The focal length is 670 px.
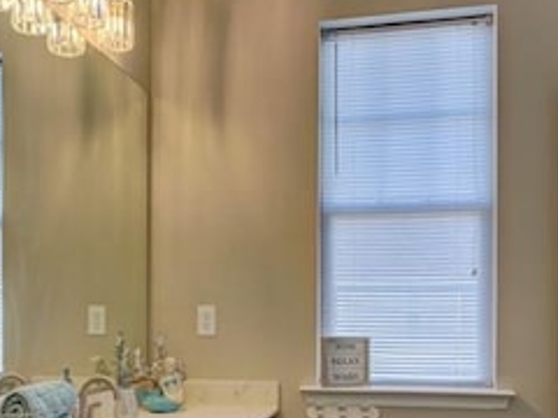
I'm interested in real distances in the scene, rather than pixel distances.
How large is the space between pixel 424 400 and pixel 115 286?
123 cm

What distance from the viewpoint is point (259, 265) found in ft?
8.83

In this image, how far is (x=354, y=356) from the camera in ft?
8.42

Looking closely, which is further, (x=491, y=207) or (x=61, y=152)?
(x=491, y=207)

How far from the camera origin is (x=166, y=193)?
2.82 meters

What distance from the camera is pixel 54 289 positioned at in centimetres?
203

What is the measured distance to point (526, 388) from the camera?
243 centimetres

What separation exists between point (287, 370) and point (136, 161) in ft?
3.37

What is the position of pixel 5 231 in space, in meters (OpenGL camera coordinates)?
(-0.74, -0.07, -1.82)

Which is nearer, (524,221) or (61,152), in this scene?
(61,152)

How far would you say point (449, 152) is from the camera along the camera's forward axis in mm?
2672

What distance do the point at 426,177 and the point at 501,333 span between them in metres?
0.66

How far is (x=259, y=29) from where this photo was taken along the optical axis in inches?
112

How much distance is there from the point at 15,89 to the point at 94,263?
644mm

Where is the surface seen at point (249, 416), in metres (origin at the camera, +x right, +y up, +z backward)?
(-0.11, -0.75, -2.31)

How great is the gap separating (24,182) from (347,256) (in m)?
1.28

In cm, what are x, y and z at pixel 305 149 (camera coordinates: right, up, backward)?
(10, 22, -273)

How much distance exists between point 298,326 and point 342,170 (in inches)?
25.4

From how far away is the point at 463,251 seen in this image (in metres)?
2.60

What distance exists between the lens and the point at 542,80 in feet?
8.56
